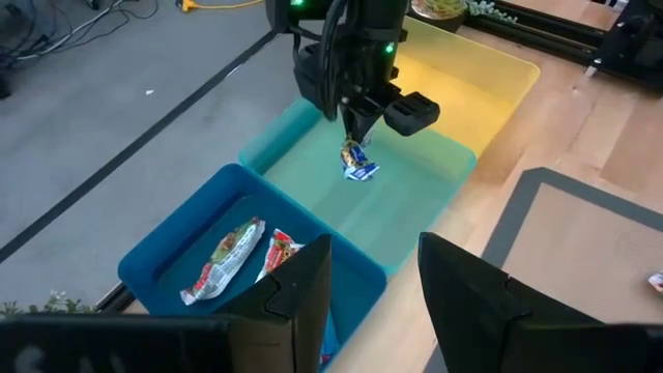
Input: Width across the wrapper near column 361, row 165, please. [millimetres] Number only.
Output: 35
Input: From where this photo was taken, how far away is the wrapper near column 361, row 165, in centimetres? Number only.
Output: 43.4
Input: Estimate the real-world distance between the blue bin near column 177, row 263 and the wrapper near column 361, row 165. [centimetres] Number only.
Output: 27.1
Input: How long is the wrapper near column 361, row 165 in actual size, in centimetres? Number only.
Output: 5.3
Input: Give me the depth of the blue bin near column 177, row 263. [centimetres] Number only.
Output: 43.5
